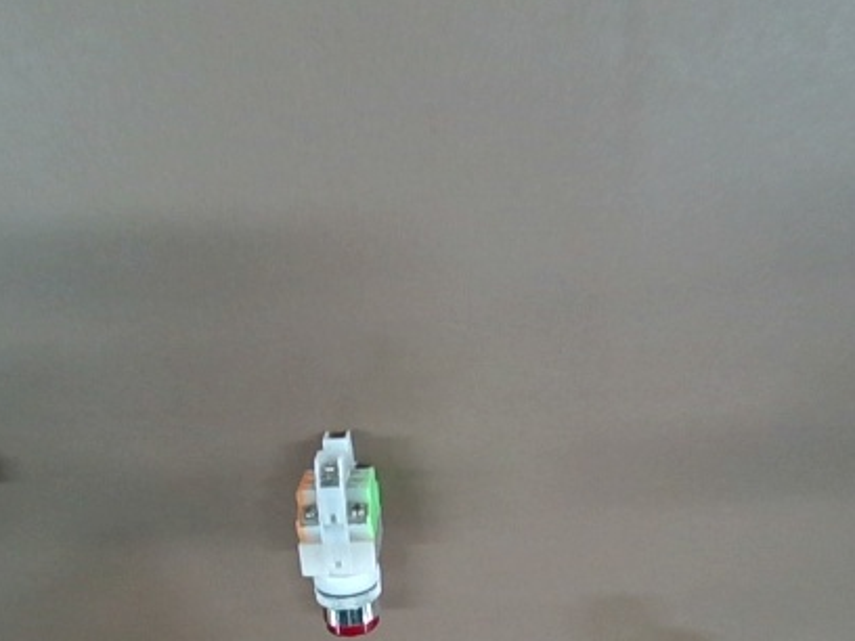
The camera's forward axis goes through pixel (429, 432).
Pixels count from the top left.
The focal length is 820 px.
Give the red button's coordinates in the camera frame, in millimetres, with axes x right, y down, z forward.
(-33, 39, 317)

